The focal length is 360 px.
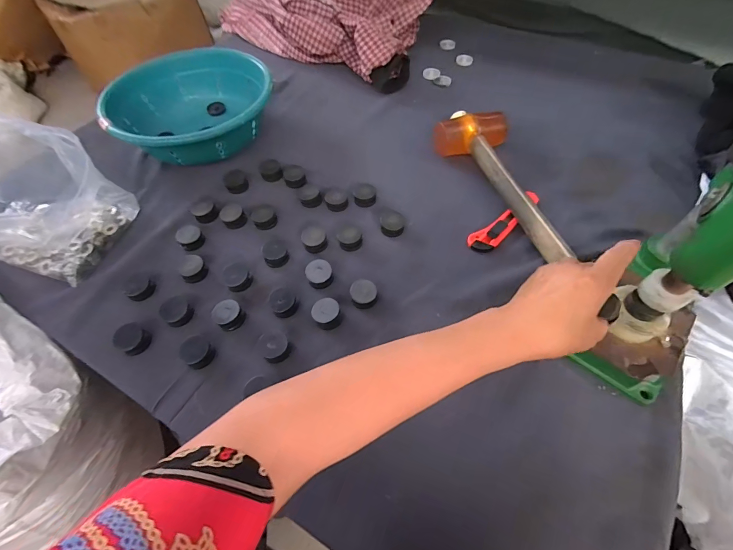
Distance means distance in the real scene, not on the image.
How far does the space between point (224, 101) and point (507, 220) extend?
1.858 ft

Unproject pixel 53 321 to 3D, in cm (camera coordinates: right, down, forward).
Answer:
(-38.3, 5.7, 43.5)

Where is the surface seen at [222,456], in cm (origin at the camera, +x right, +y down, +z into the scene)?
(-8.8, 11.1, 21.7)

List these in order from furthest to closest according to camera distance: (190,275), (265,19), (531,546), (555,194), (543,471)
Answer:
1. (265,19)
2. (555,194)
3. (190,275)
4. (543,471)
5. (531,546)

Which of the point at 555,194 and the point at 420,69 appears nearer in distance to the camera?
the point at 555,194

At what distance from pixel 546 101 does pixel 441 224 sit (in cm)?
36.4

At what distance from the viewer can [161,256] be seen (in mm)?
474

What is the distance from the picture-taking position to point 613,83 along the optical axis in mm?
655

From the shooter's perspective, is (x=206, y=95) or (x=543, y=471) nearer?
(x=543, y=471)

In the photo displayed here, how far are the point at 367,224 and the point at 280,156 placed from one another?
7.87 inches

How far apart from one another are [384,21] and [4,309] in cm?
78.9

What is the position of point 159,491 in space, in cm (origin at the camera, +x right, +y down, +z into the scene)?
(-11.1, 11.6, 19.1)

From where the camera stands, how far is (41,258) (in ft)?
1.526

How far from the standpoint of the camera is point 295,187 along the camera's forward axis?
554 millimetres

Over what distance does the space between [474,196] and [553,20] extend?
22.39 inches

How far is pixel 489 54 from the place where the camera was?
2.475ft

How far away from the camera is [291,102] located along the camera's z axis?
2.195ft

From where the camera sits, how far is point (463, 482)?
0.332 metres

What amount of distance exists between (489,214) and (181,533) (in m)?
0.471

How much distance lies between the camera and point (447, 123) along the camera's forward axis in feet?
1.775

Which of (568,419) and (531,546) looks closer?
(531,546)

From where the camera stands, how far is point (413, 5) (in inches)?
27.93

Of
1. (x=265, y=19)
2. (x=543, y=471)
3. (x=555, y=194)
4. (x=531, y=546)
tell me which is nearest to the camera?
(x=531, y=546)
